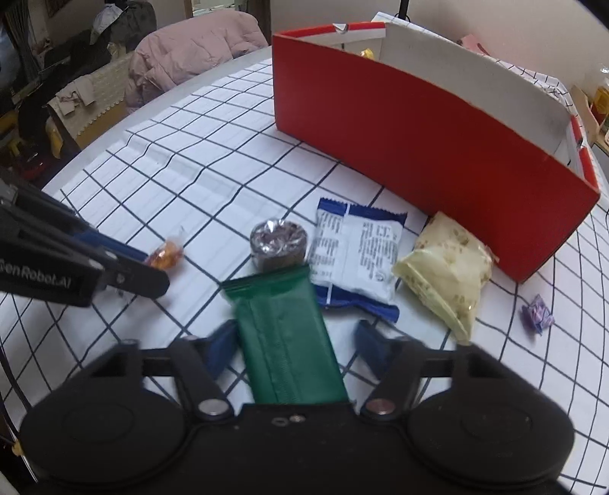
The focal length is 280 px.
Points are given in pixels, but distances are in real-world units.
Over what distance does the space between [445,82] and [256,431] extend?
1.348 ft

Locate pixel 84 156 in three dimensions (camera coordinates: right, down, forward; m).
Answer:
(-0.287, -0.139, 0.284)

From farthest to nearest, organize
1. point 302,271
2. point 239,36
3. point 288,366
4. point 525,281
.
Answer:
point 239,36
point 525,281
point 302,271
point 288,366

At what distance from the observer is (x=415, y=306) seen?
0.17 m

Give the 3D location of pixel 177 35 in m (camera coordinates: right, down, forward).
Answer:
(-0.446, -0.831, 0.735)

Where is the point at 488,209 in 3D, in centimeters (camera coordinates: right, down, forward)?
(13.6, -3.5, 16.7)

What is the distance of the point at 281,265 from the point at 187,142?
0.664 feet

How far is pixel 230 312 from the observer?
0.571 ft

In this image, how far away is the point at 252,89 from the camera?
348 mm

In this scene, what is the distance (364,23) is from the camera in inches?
9.94

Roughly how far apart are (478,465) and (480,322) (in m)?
0.17

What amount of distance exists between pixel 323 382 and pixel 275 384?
0.89 inches

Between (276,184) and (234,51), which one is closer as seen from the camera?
(276,184)

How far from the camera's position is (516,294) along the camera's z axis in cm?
17.7

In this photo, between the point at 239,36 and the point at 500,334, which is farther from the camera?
the point at 239,36

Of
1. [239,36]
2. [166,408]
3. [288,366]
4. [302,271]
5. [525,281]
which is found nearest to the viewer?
[166,408]

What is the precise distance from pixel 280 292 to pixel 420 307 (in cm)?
9.8

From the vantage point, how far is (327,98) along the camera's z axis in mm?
208

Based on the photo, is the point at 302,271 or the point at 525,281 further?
the point at 525,281

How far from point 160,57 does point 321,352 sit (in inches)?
44.32

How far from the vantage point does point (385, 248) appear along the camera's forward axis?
180 mm

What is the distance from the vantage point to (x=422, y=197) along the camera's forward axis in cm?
21.0

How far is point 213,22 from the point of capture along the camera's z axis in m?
0.76
